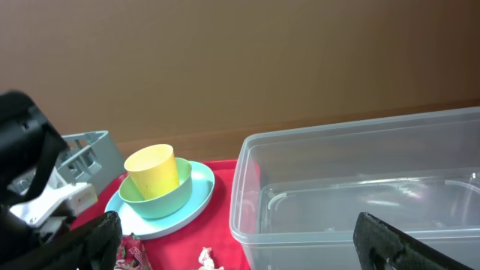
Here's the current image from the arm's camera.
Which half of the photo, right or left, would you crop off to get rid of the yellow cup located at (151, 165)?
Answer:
left
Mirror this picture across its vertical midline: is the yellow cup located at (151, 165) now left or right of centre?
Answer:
right
